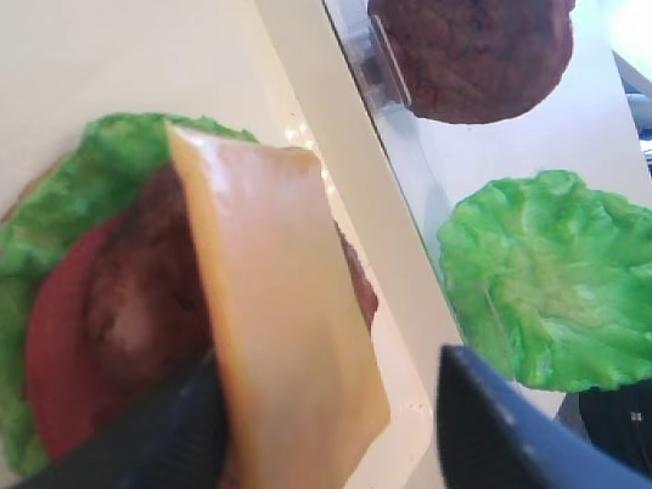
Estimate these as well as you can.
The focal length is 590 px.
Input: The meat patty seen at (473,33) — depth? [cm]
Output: 24.5 cm.
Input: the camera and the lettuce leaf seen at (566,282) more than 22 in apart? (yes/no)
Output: No.
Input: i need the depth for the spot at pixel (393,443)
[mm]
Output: 251 mm.
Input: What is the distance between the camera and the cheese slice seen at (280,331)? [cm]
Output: 11.9 cm.
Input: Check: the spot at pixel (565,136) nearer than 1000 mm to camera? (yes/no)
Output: Yes.
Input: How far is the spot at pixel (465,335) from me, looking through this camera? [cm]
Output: 29.1 cm.
